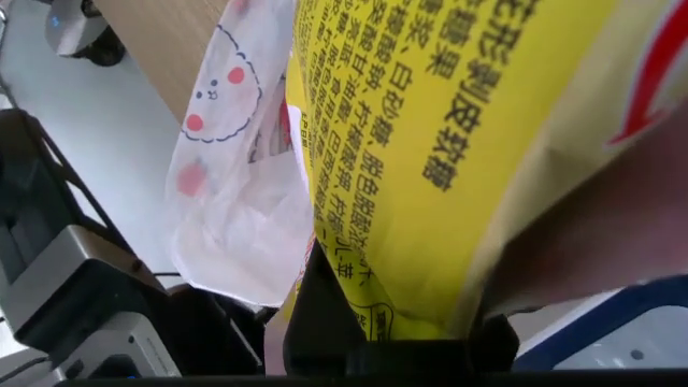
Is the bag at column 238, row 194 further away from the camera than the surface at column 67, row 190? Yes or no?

no

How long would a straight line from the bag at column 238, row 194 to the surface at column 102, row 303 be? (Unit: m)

0.26 metres

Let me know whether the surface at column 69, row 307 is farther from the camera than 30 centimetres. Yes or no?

yes

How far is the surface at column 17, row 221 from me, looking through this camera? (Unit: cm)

40 centimetres

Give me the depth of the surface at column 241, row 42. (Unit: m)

0.23 metres

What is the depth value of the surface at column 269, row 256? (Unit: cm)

23 centimetres

